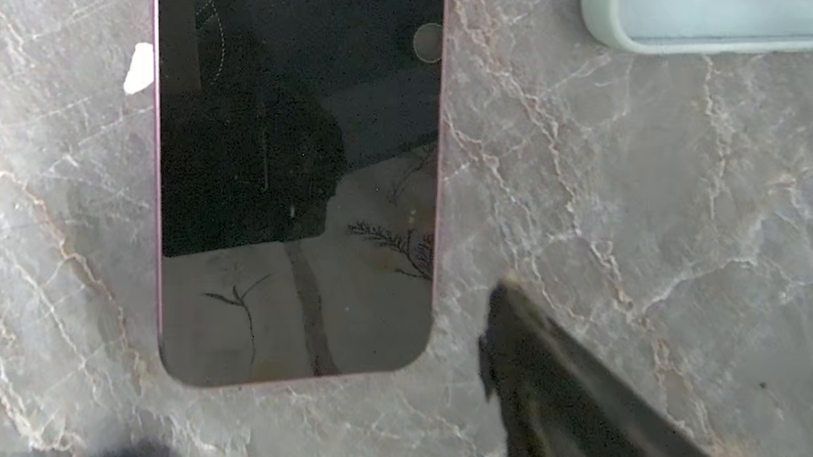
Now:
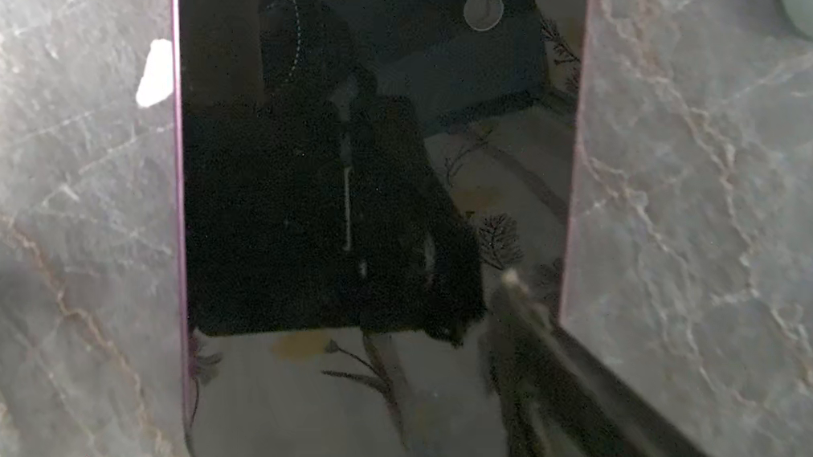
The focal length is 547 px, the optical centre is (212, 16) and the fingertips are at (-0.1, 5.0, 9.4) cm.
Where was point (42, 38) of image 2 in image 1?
[53, 41]
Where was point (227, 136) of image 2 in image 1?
[192, 114]
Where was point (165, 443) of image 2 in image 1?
[141, 362]
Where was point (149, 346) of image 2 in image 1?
[131, 282]
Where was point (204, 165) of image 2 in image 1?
[175, 135]
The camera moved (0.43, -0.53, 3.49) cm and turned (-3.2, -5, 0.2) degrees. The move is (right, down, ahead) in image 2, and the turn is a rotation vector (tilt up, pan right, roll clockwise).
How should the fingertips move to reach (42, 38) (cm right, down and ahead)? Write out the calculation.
Match in image 1: (53, 41)
Lens distortion: small
Without the rotation = (53, 41) rotated by (3.2, 5, -0.2) degrees = (104, 11)
Disparity in x = 104 - 42 = 62 px
Pixels from centre = 104 - 212 = -108 px
Depth = (focal length * move right - pixels from centre * move ahead) / disparity = (547 * 0.43 - (-108) * 3.49) / 62 = (235.21 - (-376.92)) / 62 = 612.13 / 62 = 9.9 cm
Right of the camera = (x - centre x) * depth / focal length = (42 - 212) * 9.9 / 547 = -3.1 cm
Down from the camera = (y - centre y) * depth / focal length = (38 - 16) * 9.9 / 547 = 0.4 cm
From the fingertips = (right, down, depth) - fingertips = (-3.1, 0.4, 9.9) - (-0.1, 5.0, 9.4) = (-3.0, -4.6, 0.5) cm
Between the fingers? no
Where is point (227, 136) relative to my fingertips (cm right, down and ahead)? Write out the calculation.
Match in image 1: (192, 114)
Lens distortion: small
Without the rotation = (192, 114) rotated by (3.2, 5, -0.2) degrees = (240, 83)
Disparity in y = 83 - 136 = -53 px
Pixels from centre = 83 - 16 = 67 px
Depth = (focal length * move down - pixels from centre * move ahead) / disparity = (547 * (-0.53) - 67 * 3.49) / (-53) = (-289.91 - 233.83) / (-53) = -523.74 / (-53) = 9.9 cm
Right of the camera: about 0.3 cm
Down from the camera: about 2.0 cm
From the fingertips = (right, down, depth) - fingertips = (0.3, 2.0, 9.9) - (-0.1, 5.0, 9.4) = (0.4, -3.0, 0.5) cm
Between the fingers? no
